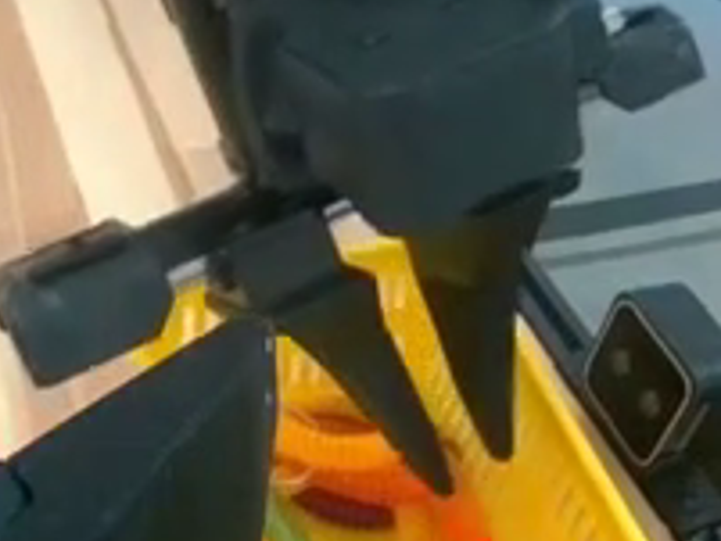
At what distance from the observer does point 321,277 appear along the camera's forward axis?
0.27m

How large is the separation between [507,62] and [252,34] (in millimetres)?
60

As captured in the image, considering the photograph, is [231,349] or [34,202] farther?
[34,202]

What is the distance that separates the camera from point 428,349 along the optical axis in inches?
14.47

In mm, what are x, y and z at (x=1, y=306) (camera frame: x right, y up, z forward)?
(-73, -7, 246)

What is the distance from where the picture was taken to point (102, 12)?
1.841 ft

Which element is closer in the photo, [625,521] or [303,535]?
[625,521]

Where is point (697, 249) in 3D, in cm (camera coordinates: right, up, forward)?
(54.2, 3.5, 183.5)

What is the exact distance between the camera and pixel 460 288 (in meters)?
0.29

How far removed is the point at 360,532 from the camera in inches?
13.88

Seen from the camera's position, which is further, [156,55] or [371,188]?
[156,55]

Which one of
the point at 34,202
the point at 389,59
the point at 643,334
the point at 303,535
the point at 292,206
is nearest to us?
the point at 389,59

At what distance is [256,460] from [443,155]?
0.13m

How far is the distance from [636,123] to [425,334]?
1.81 meters

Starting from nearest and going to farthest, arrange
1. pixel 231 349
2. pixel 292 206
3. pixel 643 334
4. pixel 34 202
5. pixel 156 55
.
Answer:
1. pixel 231 349
2. pixel 292 206
3. pixel 643 334
4. pixel 34 202
5. pixel 156 55

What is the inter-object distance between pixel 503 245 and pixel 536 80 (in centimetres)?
6.5

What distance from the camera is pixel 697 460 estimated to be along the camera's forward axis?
0.37 metres

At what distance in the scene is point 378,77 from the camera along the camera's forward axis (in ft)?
0.70

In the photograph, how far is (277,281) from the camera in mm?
266

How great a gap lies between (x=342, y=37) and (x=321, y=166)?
0.03 meters

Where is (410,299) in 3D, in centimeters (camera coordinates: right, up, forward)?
(1.7, -0.9, 36.9)

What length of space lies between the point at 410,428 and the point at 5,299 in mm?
106

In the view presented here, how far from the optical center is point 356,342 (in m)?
0.28
